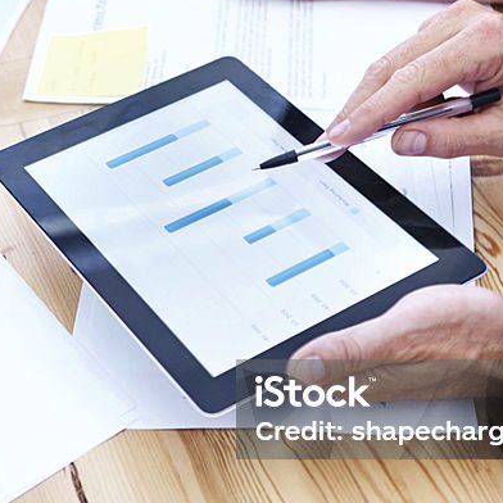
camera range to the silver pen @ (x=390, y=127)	32.2 inches.
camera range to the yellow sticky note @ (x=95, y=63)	37.0 inches.
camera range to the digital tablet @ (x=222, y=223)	31.3 inches.
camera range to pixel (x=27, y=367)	30.6 inches.
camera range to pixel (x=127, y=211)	31.6 inches.
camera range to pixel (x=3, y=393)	30.2 inches.
